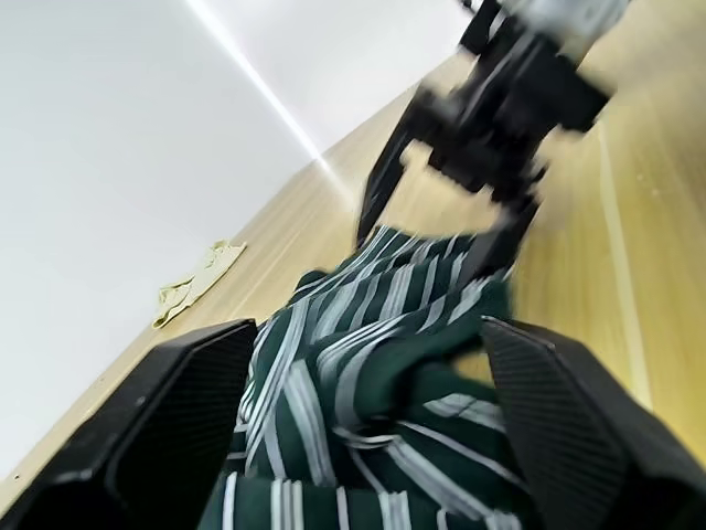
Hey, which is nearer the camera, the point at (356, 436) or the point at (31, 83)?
the point at (356, 436)
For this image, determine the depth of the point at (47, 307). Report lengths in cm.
56.8 cm
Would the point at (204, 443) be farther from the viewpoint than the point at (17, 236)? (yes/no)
no
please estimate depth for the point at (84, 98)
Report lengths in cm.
64.9 cm
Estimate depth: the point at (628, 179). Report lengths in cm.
20.0 cm
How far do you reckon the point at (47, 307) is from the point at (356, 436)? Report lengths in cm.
66.9 cm
